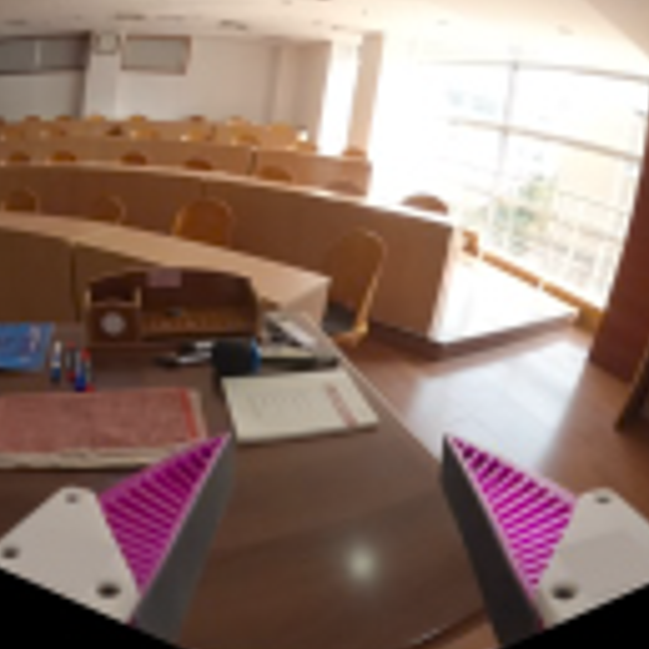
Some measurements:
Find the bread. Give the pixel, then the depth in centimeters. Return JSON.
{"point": null, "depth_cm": null}
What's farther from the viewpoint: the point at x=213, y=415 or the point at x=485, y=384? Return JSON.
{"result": "point at x=485, y=384"}
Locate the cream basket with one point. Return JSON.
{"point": null}
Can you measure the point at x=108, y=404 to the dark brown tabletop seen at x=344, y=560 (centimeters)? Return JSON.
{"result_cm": 48.0}
